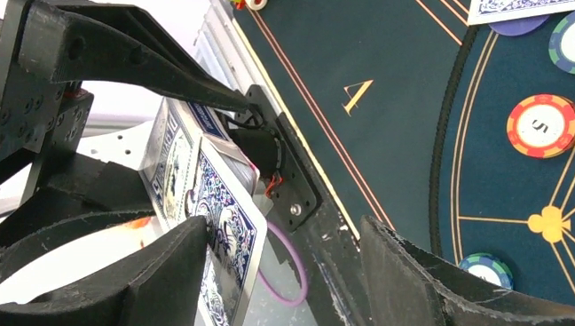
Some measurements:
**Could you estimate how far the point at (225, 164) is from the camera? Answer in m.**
0.14 m

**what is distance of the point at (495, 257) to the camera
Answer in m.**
0.28 m

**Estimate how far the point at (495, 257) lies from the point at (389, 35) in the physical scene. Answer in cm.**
21 cm

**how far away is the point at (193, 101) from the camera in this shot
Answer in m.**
0.19 m

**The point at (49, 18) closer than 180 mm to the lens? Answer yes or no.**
Yes

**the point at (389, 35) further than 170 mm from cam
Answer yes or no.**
Yes

